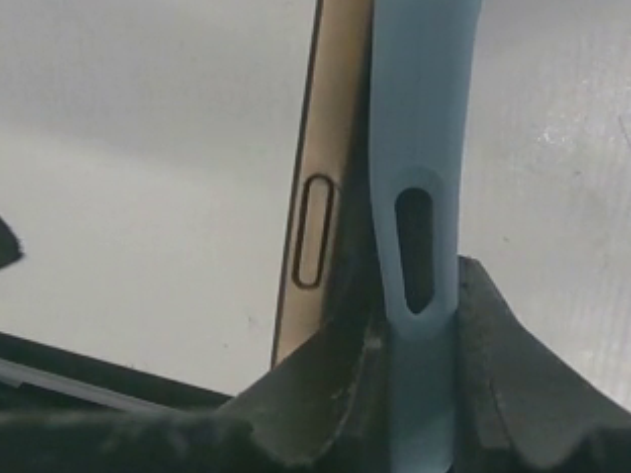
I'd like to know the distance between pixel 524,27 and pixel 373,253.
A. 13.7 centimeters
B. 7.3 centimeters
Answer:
A
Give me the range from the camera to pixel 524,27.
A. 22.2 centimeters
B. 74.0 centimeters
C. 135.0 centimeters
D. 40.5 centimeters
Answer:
A
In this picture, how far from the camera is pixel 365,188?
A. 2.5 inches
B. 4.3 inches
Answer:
B
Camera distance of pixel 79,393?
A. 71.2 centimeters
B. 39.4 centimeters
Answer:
B
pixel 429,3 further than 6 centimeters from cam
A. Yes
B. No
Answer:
A
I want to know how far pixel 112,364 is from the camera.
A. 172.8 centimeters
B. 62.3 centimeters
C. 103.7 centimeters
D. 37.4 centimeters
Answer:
D
